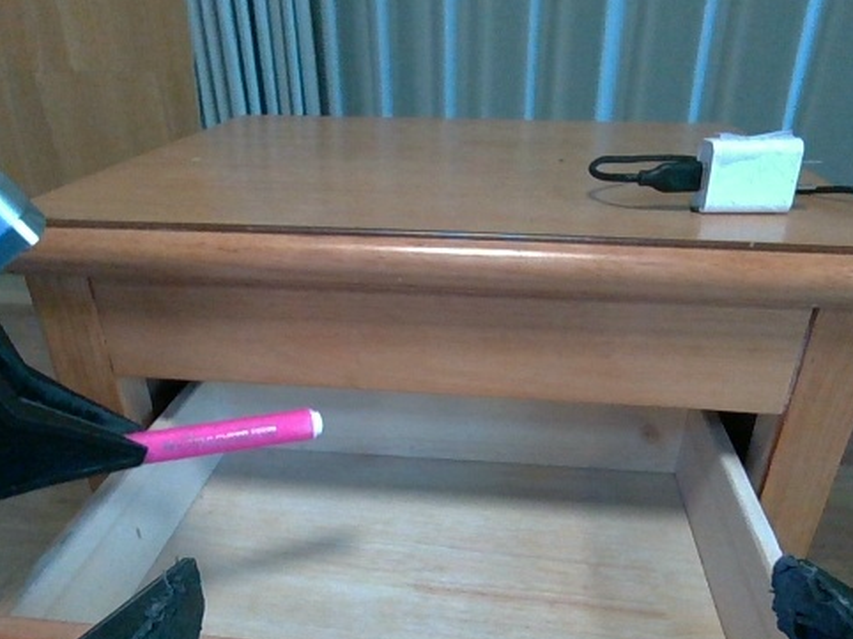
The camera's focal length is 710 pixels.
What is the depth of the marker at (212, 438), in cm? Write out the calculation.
Real span ≈ 7.6 cm
Endpoints: (145, 448), (322, 422)
Span in the image = √((322 - 145)² + (448 - 422)²) = 179 px
Distance from the camera = focal length · real span / span in the image = 710 · 7.6 / 179 = 30.1 cm
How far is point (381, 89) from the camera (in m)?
1.195
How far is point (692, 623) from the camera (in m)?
0.385
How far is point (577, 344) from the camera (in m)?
0.355
